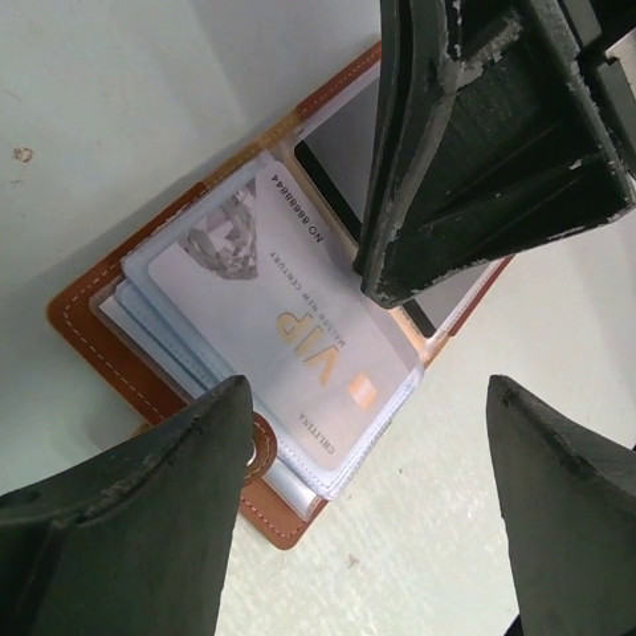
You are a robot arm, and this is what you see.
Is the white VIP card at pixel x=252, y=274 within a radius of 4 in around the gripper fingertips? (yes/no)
Yes

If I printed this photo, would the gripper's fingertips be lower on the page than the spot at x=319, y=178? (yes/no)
Yes

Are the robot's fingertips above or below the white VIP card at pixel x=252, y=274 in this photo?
Below

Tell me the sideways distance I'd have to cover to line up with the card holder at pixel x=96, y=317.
6.9 cm to the left

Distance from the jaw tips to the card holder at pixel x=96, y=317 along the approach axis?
1.1 cm

